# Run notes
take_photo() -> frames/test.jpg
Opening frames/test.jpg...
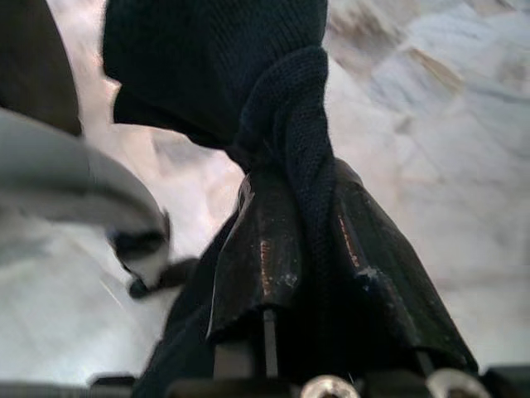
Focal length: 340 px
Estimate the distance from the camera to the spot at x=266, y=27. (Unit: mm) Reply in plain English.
Roughly 69 millimeters.
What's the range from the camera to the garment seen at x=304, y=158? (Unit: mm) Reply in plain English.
Around 67 millimeters.
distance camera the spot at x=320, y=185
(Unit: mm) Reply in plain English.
Close to 64 millimeters.
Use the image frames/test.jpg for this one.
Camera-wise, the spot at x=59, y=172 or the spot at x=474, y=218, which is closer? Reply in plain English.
Should be the spot at x=59, y=172.
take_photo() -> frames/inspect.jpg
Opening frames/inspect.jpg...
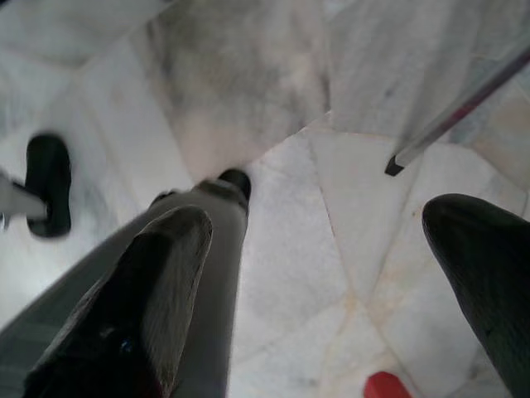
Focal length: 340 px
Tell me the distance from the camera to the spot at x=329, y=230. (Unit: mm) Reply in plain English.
It's about 626 millimeters away.
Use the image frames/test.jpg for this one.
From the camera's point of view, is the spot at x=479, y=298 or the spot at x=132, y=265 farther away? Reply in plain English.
Farther: the spot at x=479, y=298
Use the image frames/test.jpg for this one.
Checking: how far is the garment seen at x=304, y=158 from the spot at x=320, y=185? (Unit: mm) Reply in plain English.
Approximately 7 millimeters.
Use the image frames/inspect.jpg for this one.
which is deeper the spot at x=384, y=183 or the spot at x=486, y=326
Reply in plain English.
The spot at x=384, y=183 is the more distant one.
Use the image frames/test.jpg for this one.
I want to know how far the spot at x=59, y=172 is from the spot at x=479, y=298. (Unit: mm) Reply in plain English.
roughly 1006 millimeters
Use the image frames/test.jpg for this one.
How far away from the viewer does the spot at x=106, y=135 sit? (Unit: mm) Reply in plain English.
Maybe 1015 millimeters.
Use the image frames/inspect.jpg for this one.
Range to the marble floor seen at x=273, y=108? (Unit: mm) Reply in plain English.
Depth: 582 millimeters.
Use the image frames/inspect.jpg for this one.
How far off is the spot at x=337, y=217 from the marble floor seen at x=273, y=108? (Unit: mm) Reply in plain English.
Estimated: 228 millimeters.
